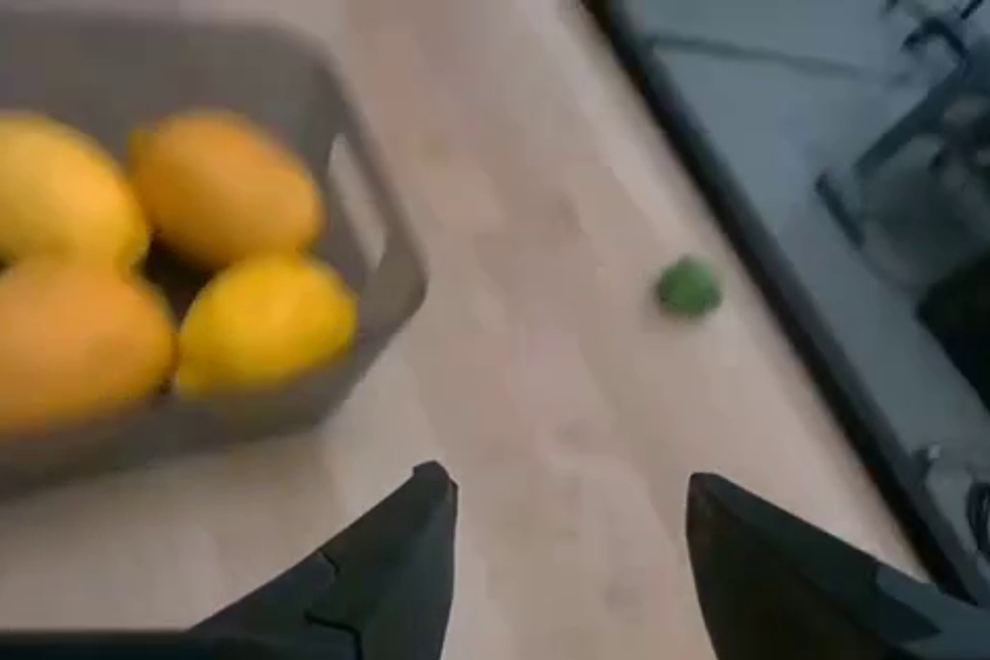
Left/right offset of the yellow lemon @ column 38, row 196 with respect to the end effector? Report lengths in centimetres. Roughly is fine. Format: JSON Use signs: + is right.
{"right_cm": -17}
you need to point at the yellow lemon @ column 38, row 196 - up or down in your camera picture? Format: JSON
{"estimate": "up"}
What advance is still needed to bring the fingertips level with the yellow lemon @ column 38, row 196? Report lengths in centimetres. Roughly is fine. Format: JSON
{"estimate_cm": 13}
